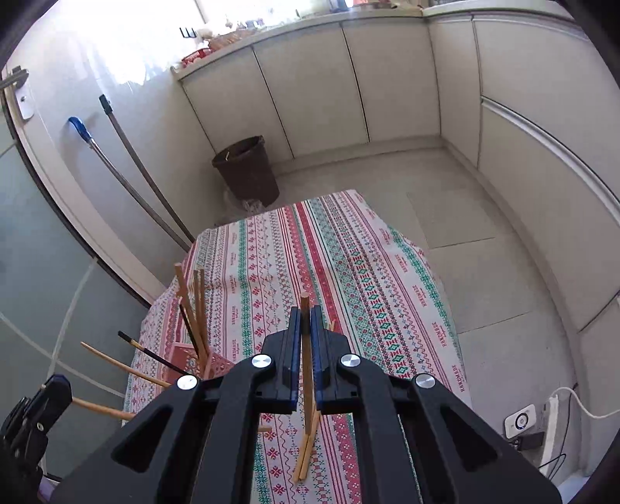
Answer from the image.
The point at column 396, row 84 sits 83.1 centimeters from the camera.
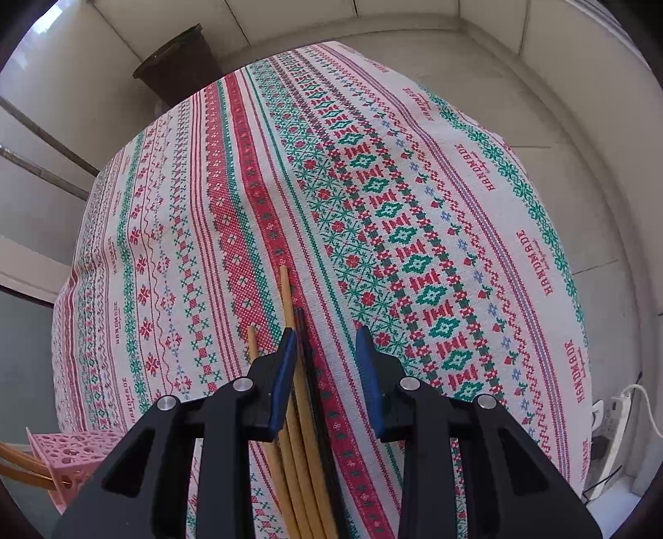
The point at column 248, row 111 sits 19.0 centimeters from the camera.
